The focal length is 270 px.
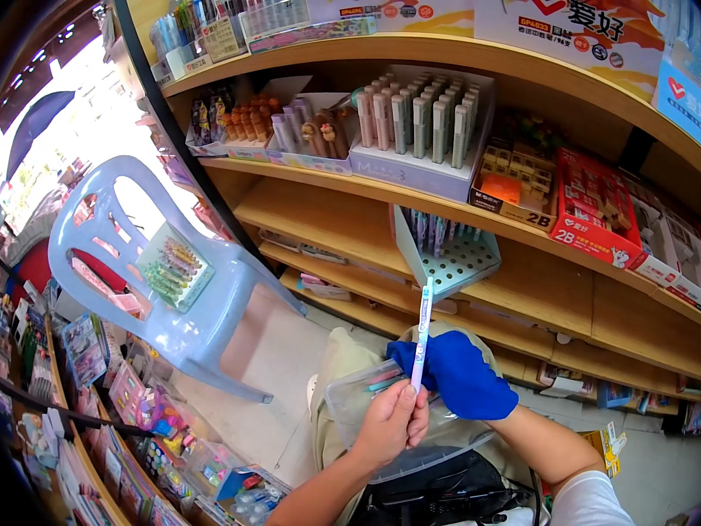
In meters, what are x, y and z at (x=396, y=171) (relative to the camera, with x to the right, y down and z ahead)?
(0.056, -0.114, 0.318)

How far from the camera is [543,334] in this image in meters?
0.53

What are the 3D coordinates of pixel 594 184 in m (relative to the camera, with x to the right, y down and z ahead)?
(0.312, -0.104, 0.230)

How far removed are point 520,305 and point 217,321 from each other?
0.67m

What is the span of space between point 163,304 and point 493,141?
0.93 meters

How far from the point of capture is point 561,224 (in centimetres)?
23.1

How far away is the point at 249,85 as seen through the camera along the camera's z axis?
462mm

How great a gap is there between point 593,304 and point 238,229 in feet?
3.29

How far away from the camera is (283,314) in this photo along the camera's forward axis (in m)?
1.09

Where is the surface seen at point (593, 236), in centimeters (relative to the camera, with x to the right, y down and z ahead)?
(27.2, -3.1, 21.2)

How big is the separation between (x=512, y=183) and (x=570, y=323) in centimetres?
30.8

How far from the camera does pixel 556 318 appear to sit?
38.0 cm

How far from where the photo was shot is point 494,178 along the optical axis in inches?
11.22

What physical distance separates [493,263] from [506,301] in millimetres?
77

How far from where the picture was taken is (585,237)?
21.9 centimetres

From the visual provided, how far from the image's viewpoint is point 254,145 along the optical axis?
0.43 m

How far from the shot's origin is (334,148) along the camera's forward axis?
365 mm
